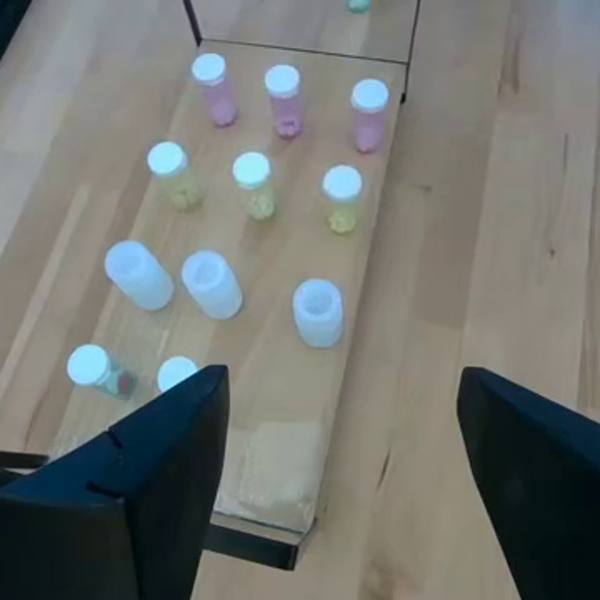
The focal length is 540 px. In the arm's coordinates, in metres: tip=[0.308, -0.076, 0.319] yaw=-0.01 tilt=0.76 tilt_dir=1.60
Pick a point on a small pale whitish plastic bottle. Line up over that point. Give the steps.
Small pale whitish plastic bottle: at (169, 164)
Going straight down, the gripper lands at: (324, 500)
Offset right in the image ≈ -0.111 m
Offset up in the image ≈ 0.226 m
Image right, in the arm's axes = (cos(yaw), sin(yaw)) = (cos(-0.01), sin(-0.01)) = (1.000, -0.010)
Image up, in the arm's axes = (-sin(yaw), cos(yaw)) = (0.010, 1.000)
Move = offset right × image right + offset up × image up = -0.111 × (1.000, -0.010) + 0.226 × (0.010, 1.000) = (-0.109, 0.227) m
Target = tip + move = (0.308, -0.076) + (-0.109, 0.227) = (0.199, 0.151) m
Distance to move = √((-0.109)² + 0.227²) = 0.252 m
Lined up before moving (within 0.02 m)? 0.252 ≥ 0.02, so no
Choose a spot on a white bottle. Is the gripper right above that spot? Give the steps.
White bottle: at (135, 272)
Going straight down, the gripper lands at: (324, 500)
Offset right in the image ≈ -0.128 m
Offset up in the image ≈ 0.142 m
Image right, in the arm's axes = (cos(yaw), sin(yaw)) = (cos(-0.01), sin(-0.01)) = (1.000, -0.010)
Image up, in the arm's axes = (-sin(yaw), cos(yaw)) = (0.010, 1.000)
Move = offset right × image right + offset up × image up = -0.128 × (1.000, -0.010) + 0.142 × (0.010, 1.000) = (-0.127, 0.143) m
Target = tip + move = (0.308, -0.076) + (-0.127, 0.143) = (0.181, 0.067) m
Distance to move = √((-0.127)² + 0.143²) = 0.191 m
Lined up (within 0.02 m)? 0.191 ≥ 0.02, so no
